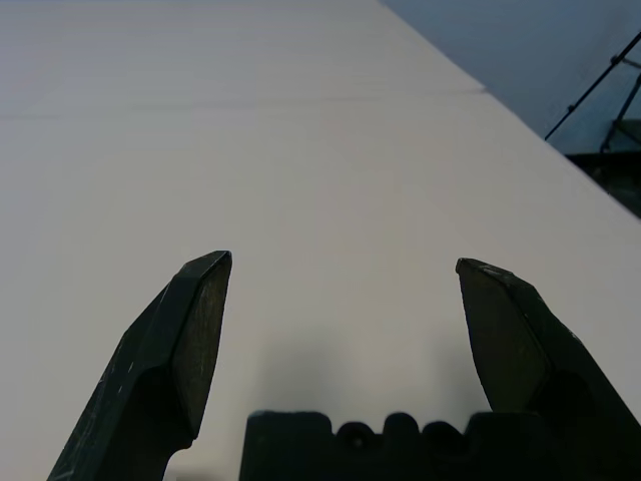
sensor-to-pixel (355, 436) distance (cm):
6.2
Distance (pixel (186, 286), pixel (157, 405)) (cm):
2.6
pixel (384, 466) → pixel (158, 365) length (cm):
4.1
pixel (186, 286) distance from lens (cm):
8.9
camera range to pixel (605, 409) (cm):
6.6
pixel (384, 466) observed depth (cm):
5.6
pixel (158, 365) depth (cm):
6.9
